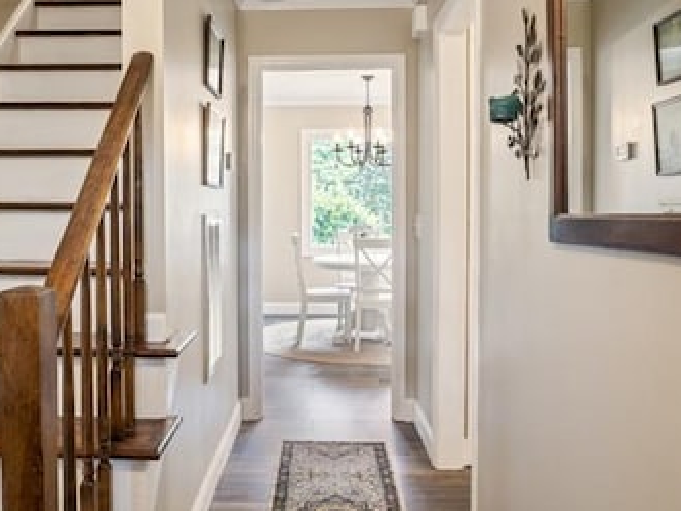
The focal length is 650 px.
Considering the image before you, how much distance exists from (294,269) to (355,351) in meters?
2.34

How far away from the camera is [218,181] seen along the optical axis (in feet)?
9.60

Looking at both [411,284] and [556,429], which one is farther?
[411,284]

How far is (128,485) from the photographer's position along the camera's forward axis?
5.35 ft

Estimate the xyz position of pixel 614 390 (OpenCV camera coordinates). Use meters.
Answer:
(0.52, 0.25, 1.32)

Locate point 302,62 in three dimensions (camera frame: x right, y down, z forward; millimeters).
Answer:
(-227, -1128, 3710)

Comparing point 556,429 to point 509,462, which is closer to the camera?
point 556,429

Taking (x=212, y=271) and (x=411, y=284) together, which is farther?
(x=411, y=284)

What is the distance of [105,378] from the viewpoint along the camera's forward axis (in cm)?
151

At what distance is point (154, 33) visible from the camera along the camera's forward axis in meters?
1.83

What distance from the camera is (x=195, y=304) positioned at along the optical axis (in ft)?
7.92

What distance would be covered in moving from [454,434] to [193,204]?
67.3 inches

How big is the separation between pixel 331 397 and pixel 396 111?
1927 millimetres

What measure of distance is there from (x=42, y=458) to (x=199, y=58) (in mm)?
1789

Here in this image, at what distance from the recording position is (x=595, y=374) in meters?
1.40

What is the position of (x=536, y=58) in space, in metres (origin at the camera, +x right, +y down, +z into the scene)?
(0.50, -0.51, 1.70)

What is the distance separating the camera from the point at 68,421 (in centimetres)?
123

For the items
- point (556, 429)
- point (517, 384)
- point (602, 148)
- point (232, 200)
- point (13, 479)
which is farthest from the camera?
point (232, 200)

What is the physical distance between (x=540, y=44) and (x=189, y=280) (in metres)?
1.37

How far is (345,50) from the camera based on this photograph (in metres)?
3.71

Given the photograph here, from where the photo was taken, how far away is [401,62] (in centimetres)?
373

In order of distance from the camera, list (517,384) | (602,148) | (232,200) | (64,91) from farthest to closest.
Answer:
(232,200) → (64,91) → (517,384) → (602,148)

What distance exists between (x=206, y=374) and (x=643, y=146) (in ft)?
6.28
